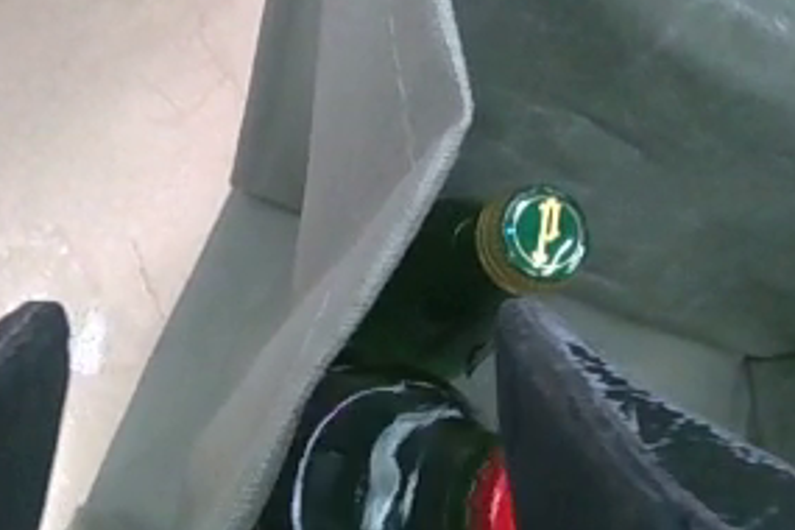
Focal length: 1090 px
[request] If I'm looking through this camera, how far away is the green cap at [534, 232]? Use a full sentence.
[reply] From the lens, the green cap at [534, 232] is about 27.6 centimetres away.
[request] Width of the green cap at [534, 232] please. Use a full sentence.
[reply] To grasp the green cap at [534, 232], the gripper must open about 2.7 centimetres.
